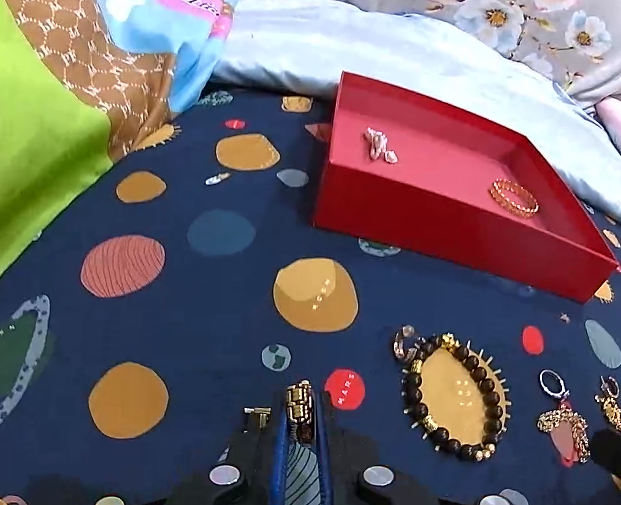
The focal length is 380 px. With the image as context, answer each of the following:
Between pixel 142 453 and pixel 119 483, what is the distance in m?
0.016

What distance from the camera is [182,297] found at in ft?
0.604

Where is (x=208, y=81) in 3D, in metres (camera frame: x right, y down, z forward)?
(-0.122, -0.214, 0.419)

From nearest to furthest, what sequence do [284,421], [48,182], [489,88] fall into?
[284,421] → [48,182] → [489,88]

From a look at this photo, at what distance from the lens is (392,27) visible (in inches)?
36.15

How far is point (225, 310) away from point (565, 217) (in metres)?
0.324

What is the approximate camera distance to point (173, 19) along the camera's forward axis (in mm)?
376

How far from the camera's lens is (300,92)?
42.0 cm

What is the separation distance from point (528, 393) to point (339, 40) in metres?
0.603

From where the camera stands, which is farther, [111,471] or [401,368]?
[401,368]

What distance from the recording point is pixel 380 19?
949 millimetres

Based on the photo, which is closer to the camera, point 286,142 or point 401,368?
point 401,368

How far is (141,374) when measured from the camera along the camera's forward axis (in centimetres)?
14.7

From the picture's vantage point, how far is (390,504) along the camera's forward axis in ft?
0.195

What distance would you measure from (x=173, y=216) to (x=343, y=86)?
269 mm

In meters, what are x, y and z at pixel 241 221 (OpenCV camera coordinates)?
(-0.044, -0.020, 0.237)

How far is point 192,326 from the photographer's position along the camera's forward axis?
17.3 centimetres

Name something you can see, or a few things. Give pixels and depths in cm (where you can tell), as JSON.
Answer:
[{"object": "short gold link bracelet", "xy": [299, 403]}, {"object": "brown bead bracelet", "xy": [486, 389]}, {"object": "small earring", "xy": [399, 343], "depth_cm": 18.9}]
